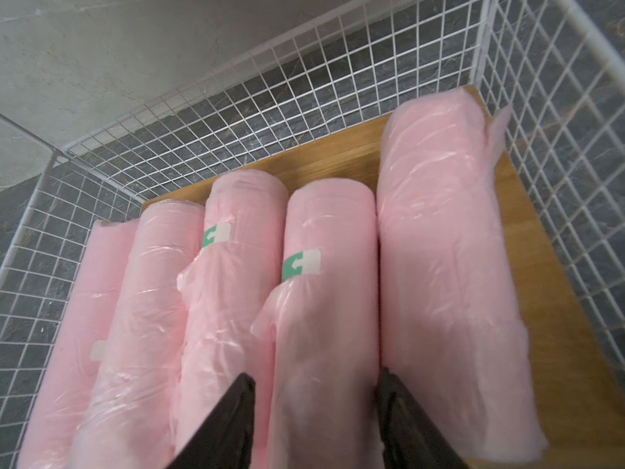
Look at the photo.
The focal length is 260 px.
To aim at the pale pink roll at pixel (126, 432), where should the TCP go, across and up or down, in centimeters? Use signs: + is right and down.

[-8.3, +3.3]

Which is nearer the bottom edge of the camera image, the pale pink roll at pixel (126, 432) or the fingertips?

the pale pink roll at pixel (126, 432)

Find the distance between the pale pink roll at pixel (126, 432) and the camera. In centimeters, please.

11.2

